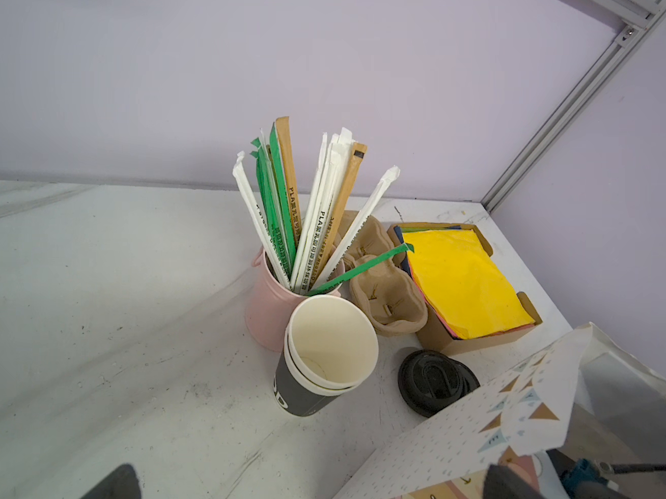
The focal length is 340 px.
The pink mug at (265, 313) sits 300 mm from the gripper's fingertips.
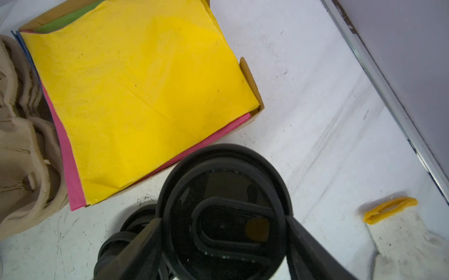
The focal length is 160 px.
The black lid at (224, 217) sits 8 mm from the gripper's fingertips.
